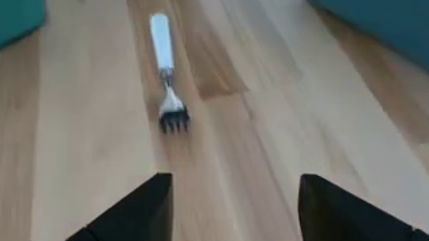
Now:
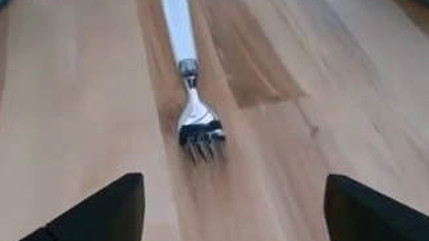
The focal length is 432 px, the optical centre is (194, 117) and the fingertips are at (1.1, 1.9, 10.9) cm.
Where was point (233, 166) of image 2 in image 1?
[195, 139]
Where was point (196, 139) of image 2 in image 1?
[170, 121]
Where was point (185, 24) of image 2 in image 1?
[167, 42]
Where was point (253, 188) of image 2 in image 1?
[207, 152]
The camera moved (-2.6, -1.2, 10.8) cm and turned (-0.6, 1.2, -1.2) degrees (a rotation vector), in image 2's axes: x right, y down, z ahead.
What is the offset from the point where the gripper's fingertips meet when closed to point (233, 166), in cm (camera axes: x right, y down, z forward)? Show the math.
Match in image 1: (195, 139)
Lens distortion: small
With the camera's turn undone = (195, 139) rotated by (0.6, -1.2, 1.2) degrees = (186, 134)
Disparity in x = 186 − 233 = -47 px
Pixels from centre = 186 − 194 = -8 px
Depth = (focal length × move right − pixels from centre × move ahead) ÷ disparity = (432 × (-2.6) − (-8) × 10.8) ÷ (-47) = (-1123.2 − (-86.4)) ÷ (-47) = -1036.8 ÷ (-47) = 22.1 cm
Right of the camera = (x − centre x) × depth ÷ focal length = (233 − 194) × 22.1 ÷ 432 = 2.0 cm
Down from the camera = (y − centre y) × depth ÷ focal length = (166 − 117) × 22.1 ÷ 432 = 2.5 cm
From the fingertips = (right, down, depth) − fingertips = (2.0, 2.5, 22.1) − (1.1, 1.9, 10.9) = (0.9, 0.6, 11.2) cm
Would the fingertips close on that exact spot? no
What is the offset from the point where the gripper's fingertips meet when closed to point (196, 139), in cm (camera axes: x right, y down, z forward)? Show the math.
Match in image 1: (170, 121)
Lens distortion: small
With the camera's turn undone = (170, 121) rotated by (0.6, -1.2, 1.2) degrees = (161, 116)
Disparity in x = 161 − 196 = -35 px
Pixels from centre = 161 − 194 = -33 px
Depth = (focal length × move right − pixels from centre × move ahead) ÷ disparity = (432 × (-2.6) − (-33) × 10.8) ÷ (-35) = (-1123.2 − (-356.4)) ÷ (-35) = -766.8 ÷ (-35) = 21.9 cm
Right of the camera = (x − centre x) × depth ÷ focal length = (196 − 194) × 21.9 ÷ 432 = 0.1 cm
Down from the camera = (y − centre y) × depth ÷ focal length = (139 − 117) × 21.9 ÷ 432 = 1.1 cm
From the fingertips = (right, down, depth) − fingertips = (0.1, 1.1, 21.9) − (1.1, 1.9, 10.9) = (-1.0, -0.8, 11.0) cm
Would the fingertips close on that exact spot? no
